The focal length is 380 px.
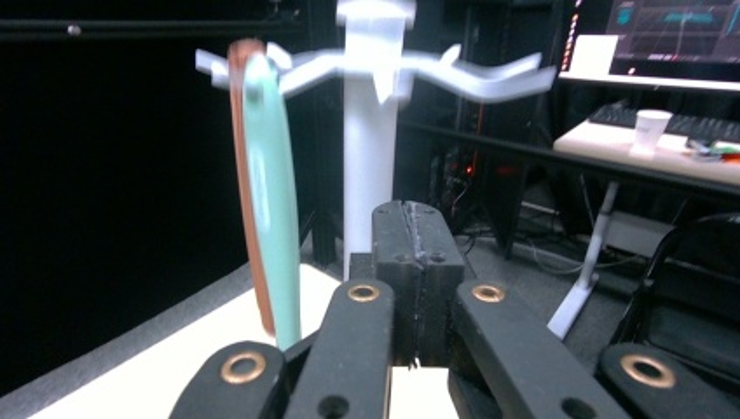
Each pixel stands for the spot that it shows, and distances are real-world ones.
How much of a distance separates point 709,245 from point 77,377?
5.582ft

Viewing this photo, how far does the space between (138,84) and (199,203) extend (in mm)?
434

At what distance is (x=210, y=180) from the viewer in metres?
1.347

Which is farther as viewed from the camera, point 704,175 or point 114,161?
point 114,161

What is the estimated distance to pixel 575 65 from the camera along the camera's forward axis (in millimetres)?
1342

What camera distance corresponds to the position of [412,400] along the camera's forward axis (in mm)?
473

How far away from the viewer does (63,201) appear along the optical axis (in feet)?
3.344

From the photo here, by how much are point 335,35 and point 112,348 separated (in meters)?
1.299

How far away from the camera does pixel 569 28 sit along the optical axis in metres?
1.315

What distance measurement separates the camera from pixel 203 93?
1224 mm

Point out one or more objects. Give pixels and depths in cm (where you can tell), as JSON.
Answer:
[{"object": "cup", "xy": [651, 131], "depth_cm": 94.8}, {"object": "monitor", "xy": [664, 34], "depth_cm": 116.1}, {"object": "mint handle", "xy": [269, 201]}]

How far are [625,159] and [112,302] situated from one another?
5.098 feet

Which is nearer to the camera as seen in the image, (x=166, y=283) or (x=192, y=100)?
(x=192, y=100)

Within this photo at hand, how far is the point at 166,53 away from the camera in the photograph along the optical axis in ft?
3.599

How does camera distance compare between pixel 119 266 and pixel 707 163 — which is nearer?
pixel 707 163

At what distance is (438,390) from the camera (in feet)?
1.596

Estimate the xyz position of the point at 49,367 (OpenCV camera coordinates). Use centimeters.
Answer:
(-95.5, 47.4, 112.6)

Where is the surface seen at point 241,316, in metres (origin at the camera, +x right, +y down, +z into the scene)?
(-0.205, 0.173, 0.608)
